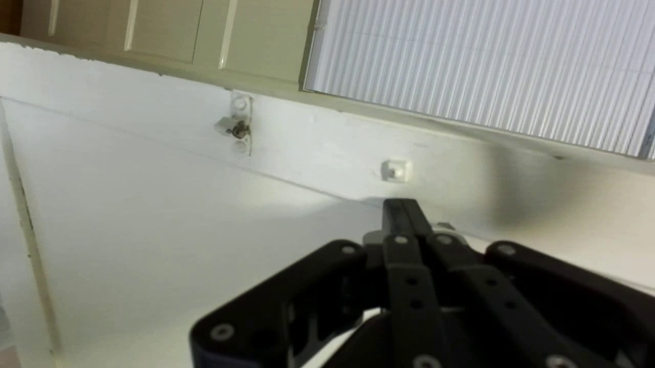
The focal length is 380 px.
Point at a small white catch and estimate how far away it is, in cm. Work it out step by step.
Location: (396, 170)
Opposite edges: (380, 171), (411, 171)
Size in the image = 411 - 380 = 31 px
True size: about 1.3 cm
Distance from the camera = focal length * true size / size in the image = 380 * 1.3 / 31 = 15.9 cm
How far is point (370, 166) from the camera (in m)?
0.171
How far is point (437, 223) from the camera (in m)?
0.164
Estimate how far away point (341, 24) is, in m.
0.321
